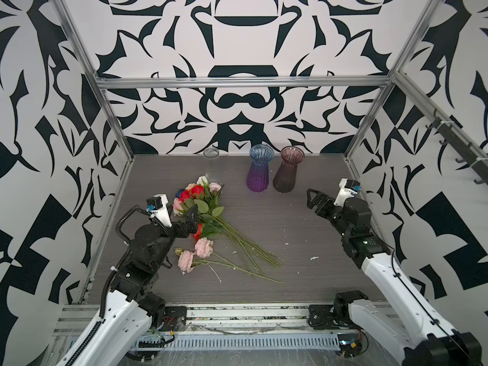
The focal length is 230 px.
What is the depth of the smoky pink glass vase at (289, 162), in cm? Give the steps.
Endpoints: (283, 177), (295, 146)
True size ≈ 14.2 cm
Size in pixels = √((295 - 283)² + (177 - 146)²) = 33 px
Depth = focal length × true size / size in pixels = 230 × 14.2 / 33 = 99.0 cm
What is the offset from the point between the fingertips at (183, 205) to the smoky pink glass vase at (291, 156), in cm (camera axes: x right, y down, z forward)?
41.1, -18.4, 26.2
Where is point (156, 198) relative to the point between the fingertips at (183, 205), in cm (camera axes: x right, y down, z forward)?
-5.1, -3.4, -11.4
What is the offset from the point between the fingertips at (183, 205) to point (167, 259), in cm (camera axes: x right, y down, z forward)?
-3.4, 14.9, -6.6
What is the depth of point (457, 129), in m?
0.682
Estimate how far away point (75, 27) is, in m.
0.813
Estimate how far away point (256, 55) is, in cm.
90.0
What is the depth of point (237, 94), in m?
1.026
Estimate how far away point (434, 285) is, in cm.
76.7
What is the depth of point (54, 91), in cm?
74.8
